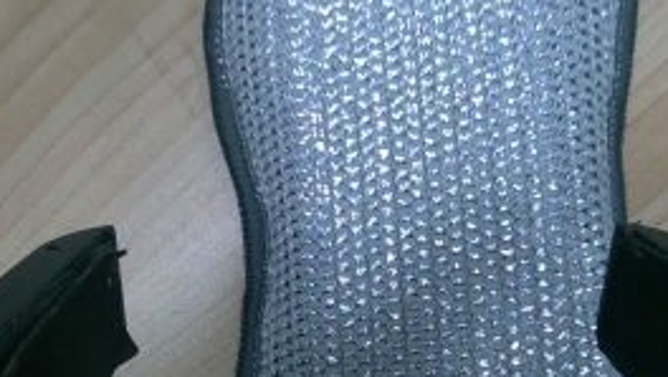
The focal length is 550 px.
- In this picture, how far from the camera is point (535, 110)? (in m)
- 0.128 m
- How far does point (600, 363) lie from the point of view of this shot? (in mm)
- 126 mm
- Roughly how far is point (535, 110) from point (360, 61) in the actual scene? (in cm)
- 4.1 cm
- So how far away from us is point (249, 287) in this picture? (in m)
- 0.131 m
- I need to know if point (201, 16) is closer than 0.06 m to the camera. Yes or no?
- No
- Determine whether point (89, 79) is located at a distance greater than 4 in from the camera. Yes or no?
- Yes
